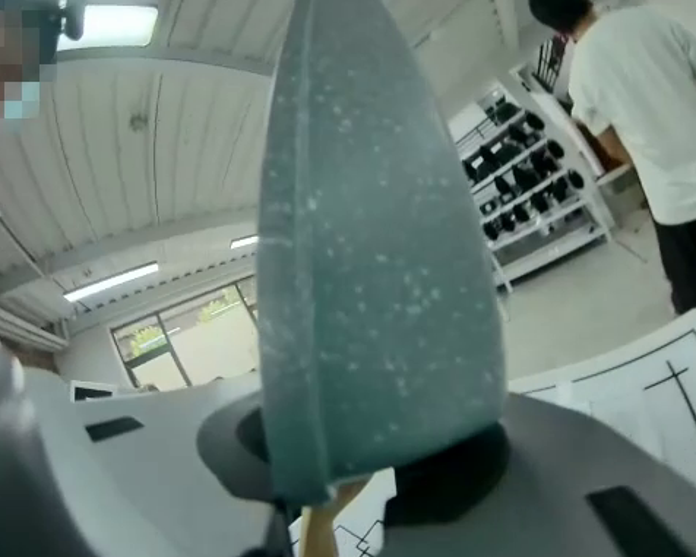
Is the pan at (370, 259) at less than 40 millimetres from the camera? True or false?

False.

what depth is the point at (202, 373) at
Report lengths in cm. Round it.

351 centimetres.

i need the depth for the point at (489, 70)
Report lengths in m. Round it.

1.97 metres.

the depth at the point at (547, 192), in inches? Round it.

76 inches.

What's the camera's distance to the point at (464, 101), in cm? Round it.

242 centimetres.

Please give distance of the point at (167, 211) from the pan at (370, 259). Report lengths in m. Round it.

2.92 metres.

